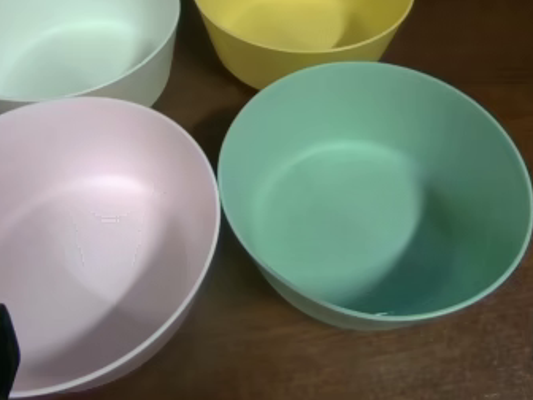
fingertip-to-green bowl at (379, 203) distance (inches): 6
